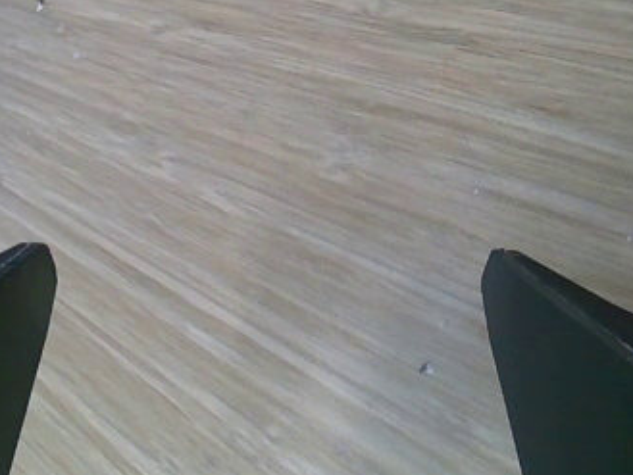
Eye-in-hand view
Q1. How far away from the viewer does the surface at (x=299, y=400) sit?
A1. 22.5 cm

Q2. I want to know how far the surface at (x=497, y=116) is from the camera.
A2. 19.6 cm

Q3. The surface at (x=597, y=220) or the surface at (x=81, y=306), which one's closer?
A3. the surface at (x=597, y=220)

